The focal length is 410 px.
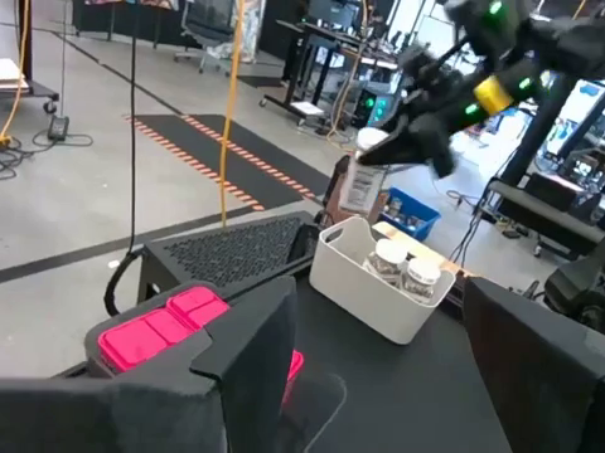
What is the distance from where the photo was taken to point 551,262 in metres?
3.425

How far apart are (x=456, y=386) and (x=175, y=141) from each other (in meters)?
2.967

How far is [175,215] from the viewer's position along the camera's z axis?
2.289 m

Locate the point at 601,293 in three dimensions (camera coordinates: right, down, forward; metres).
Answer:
(0.429, 0.097, 0.542)

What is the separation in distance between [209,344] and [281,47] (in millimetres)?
6008

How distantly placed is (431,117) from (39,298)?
160.0cm

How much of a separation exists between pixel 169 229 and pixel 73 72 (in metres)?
2.462

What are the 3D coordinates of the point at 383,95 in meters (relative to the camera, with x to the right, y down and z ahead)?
(0.963, -1.549, 4.744)

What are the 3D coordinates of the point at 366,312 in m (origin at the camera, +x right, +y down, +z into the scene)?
(0.091, 0.122, 0.570)

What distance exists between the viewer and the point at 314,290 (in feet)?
2.027

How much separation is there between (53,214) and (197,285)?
187.3cm

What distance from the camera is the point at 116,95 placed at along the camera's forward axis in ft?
11.768

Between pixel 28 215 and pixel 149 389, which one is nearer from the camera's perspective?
pixel 149 389

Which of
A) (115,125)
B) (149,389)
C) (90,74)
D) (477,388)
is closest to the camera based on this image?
(149,389)

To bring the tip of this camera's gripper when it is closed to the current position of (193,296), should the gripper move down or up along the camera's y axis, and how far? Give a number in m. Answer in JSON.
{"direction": "down", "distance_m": 0.047}

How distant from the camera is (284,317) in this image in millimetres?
93

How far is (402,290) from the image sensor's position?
54.7 cm

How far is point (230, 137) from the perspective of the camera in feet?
11.660

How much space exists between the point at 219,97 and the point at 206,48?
3.979 ft

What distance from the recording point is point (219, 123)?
12.431 ft

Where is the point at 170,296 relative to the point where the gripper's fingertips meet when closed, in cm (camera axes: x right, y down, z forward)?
(-14.4, 4.6, 29.1)

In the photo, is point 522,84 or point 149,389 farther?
point 522,84

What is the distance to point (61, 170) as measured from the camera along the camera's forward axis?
2.333 meters

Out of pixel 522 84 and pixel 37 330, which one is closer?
pixel 522 84

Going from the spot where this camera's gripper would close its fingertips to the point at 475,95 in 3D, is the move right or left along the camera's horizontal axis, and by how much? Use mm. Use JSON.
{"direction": "right", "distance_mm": 165}

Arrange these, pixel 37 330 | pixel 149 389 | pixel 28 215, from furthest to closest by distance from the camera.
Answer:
1. pixel 28 215
2. pixel 37 330
3. pixel 149 389

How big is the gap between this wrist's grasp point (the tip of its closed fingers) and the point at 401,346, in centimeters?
49.3
